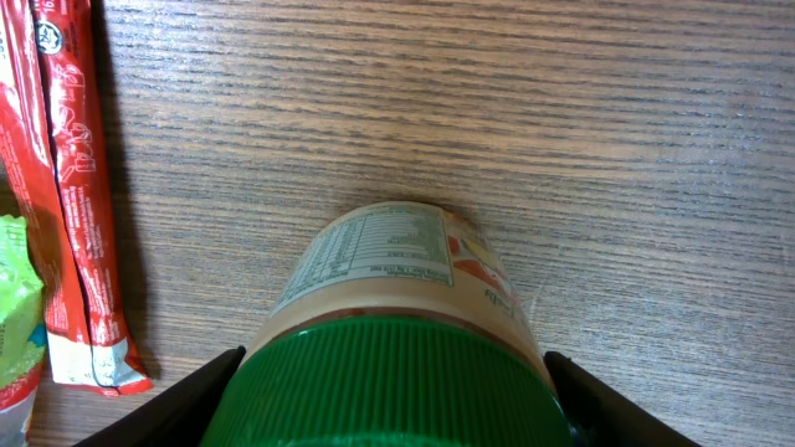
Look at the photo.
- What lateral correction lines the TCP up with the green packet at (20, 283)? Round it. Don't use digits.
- Left: twelve centimetres
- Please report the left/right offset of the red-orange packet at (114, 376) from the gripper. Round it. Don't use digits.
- Left: ten centimetres
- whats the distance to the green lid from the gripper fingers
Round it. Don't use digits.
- Five centimetres
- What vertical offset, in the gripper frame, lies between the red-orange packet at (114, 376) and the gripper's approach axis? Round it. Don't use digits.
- Down: four centimetres
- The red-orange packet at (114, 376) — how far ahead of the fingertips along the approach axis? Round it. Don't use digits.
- Three centimetres
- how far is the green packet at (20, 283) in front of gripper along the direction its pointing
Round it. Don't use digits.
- Three centimetres
